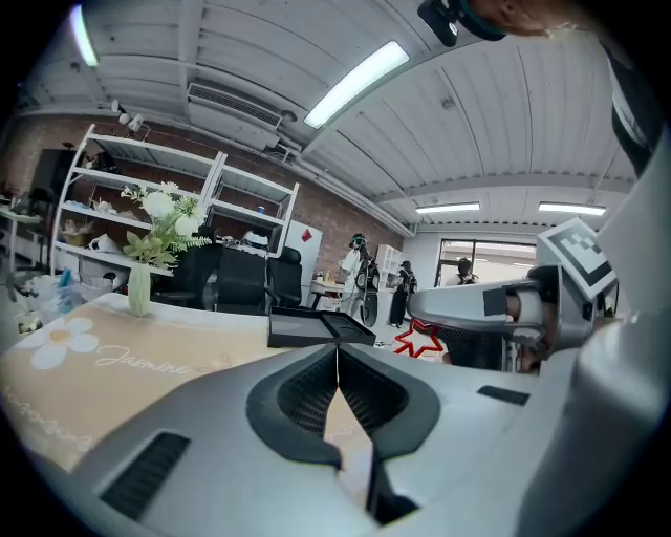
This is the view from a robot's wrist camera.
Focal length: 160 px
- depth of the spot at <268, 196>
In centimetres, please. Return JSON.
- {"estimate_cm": 209.0}
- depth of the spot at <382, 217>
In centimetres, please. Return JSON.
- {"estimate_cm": 361.2}
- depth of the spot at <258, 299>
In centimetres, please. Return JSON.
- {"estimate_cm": 146.7}
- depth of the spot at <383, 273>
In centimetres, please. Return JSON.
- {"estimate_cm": 371.0}
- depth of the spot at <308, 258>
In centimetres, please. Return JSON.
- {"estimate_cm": 212.9}
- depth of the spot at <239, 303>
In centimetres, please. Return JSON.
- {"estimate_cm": 134.7}
